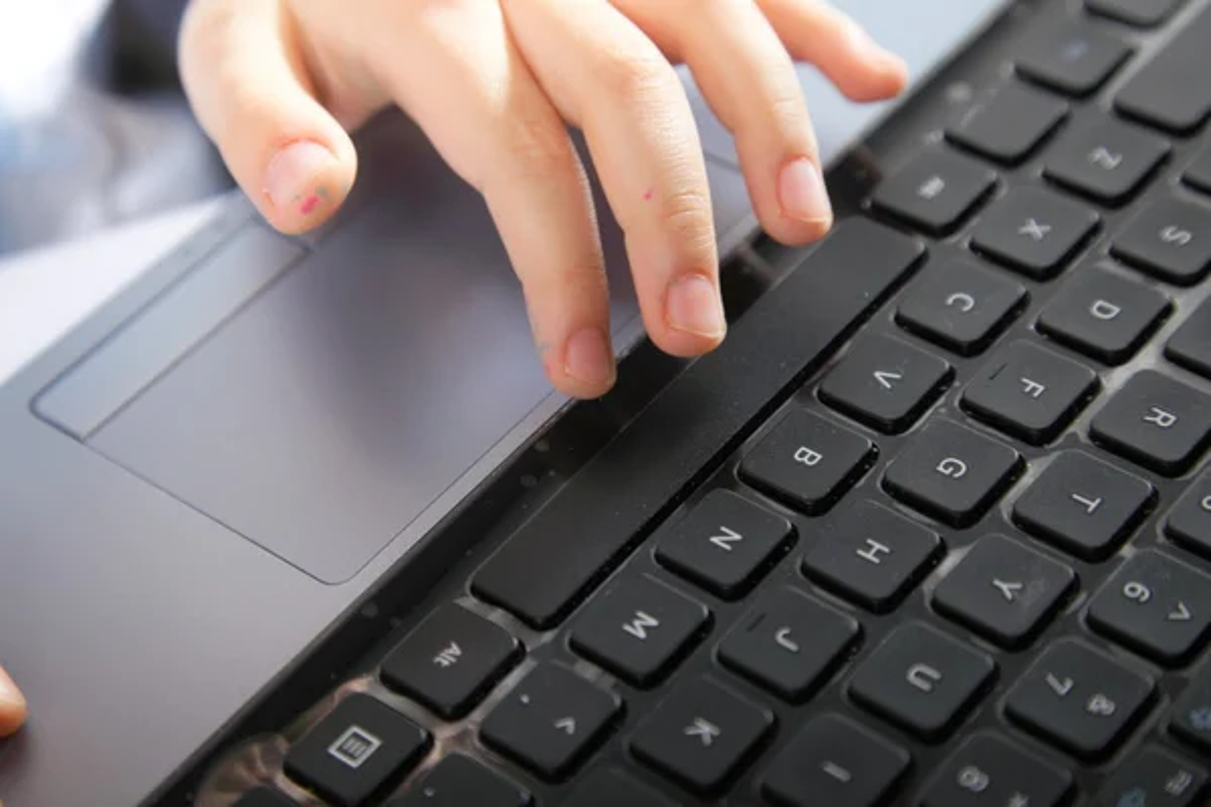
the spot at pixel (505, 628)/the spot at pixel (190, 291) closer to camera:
spot at pixel (505, 628)
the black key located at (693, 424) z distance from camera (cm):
35.8
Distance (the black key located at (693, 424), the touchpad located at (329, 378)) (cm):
6.2
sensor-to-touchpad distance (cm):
37.5
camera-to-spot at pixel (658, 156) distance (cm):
37.5
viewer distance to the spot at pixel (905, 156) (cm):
39.4
